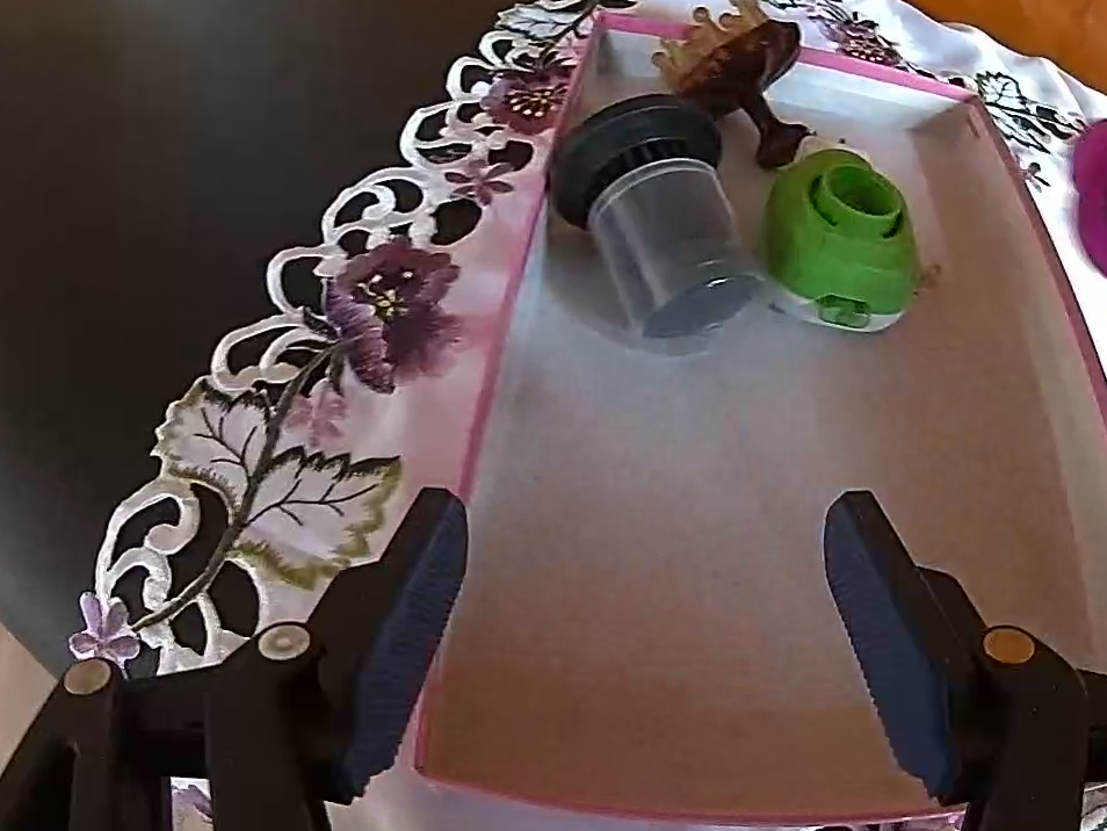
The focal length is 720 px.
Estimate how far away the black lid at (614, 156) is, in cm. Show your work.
Real span ≈ 5.4 cm
Edges: (548, 187), (707, 115)
Span in pixels = √((707 - 548)² + (187 - 115)²) = 175 px
Depth = focal length · real span / span in pixels = 720 · 5.4 / 175 = 22.2 cm
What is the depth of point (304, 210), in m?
0.243
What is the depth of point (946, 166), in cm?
31.4
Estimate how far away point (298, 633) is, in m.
0.074
